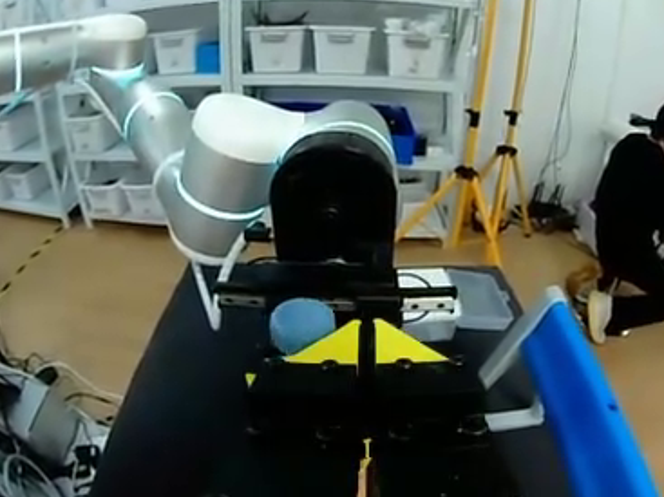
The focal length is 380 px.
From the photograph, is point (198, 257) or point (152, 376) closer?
point (198, 257)

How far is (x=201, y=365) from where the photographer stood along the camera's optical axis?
1.939 feet

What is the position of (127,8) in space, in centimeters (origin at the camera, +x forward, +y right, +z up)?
(147.7, -110.6, 117.0)

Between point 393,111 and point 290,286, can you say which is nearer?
point 290,286

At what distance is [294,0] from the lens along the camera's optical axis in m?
1.772

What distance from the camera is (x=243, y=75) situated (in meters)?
1.670

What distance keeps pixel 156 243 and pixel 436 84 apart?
5.942 feet

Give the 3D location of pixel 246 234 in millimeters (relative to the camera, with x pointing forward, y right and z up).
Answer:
(267, -60, 9)

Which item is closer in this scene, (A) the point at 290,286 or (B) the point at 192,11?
(A) the point at 290,286

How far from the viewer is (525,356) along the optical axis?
1.157ft

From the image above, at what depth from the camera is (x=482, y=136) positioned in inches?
88.09

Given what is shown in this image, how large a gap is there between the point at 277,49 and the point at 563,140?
1.979m

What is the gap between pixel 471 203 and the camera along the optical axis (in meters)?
2.263

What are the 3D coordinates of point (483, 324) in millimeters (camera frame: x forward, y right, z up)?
(626, 261, -140)

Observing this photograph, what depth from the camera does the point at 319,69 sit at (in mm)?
1658

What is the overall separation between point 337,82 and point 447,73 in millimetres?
651

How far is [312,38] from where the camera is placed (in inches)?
63.91

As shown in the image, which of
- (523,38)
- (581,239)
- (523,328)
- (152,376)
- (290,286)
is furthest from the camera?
(581,239)

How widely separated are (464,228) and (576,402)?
2165 millimetres

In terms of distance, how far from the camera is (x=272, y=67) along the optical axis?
1673 mm

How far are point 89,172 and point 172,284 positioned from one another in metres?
1.111

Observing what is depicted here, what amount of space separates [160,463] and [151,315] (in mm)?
1385

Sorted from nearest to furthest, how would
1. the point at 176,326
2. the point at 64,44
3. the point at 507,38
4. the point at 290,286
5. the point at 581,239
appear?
1. the point at 290,286
2. the point at 64,44
3. the point at 176,326
4. the point at 507,38
5. the point at 581,239
